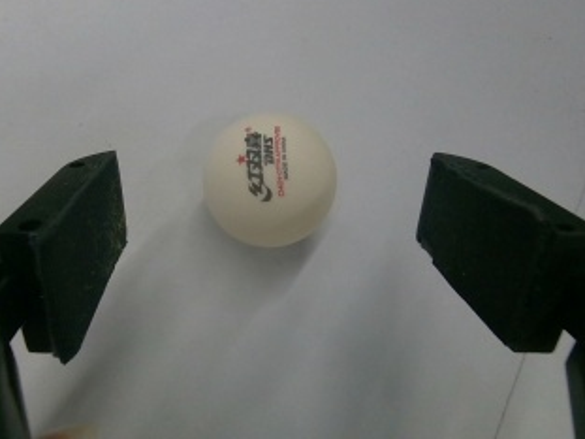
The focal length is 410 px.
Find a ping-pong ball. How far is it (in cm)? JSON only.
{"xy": [269, 178], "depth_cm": 10.4}
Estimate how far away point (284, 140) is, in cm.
10.6
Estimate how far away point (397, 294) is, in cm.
13.7
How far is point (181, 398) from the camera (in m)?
0.11
